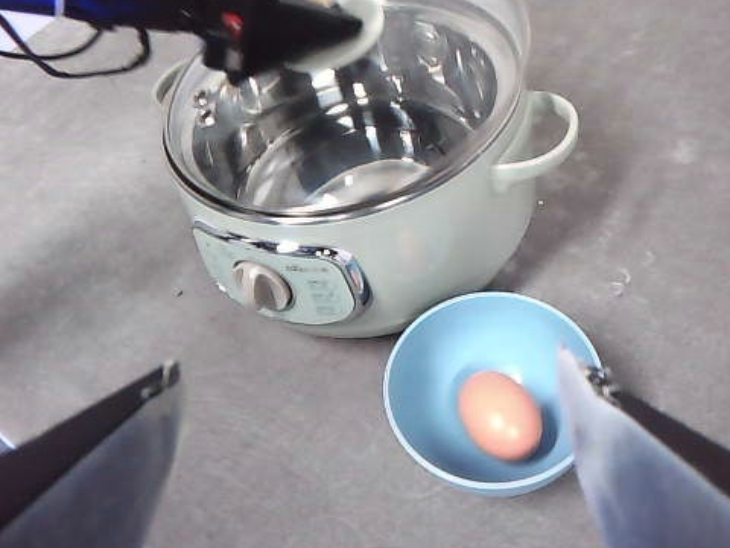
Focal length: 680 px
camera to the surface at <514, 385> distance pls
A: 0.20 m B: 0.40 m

B: 0.40 m

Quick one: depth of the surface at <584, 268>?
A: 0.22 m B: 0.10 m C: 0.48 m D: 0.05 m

C: 0.48 m

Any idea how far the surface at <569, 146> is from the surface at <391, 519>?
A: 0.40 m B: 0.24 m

B: 0.24 m

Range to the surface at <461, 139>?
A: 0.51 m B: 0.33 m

A: 0.51 m

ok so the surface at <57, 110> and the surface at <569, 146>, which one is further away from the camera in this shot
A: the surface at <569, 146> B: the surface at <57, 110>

B: the surface at <57, 110>

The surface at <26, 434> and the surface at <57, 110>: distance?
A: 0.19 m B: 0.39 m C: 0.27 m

B: 0.39 m

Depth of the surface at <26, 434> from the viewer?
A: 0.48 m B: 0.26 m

A: 0.48 m

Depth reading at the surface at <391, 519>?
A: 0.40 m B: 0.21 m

A: 0.40 m

